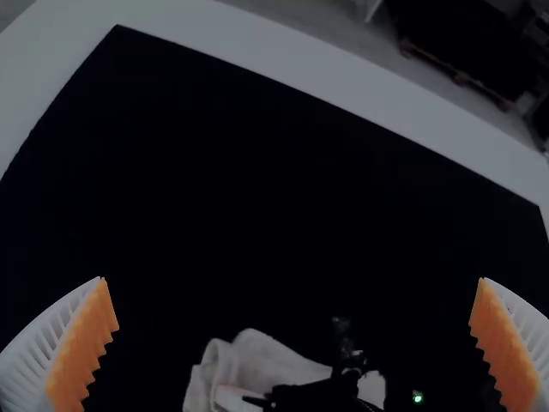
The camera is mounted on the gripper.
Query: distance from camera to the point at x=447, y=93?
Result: 297 centimetres
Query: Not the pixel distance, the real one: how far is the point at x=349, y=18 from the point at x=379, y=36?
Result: 25 centimetres
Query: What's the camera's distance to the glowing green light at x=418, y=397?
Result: 54 centimetres
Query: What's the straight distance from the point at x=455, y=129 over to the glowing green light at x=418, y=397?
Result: 69 centimetres
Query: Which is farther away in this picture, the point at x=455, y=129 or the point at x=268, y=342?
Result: the point at x=455, y=129
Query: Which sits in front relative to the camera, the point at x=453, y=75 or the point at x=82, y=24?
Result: the point at x=82, y=24
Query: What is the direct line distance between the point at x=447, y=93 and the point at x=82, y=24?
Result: 270 centimetres
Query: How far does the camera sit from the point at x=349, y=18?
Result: 305 centimetres
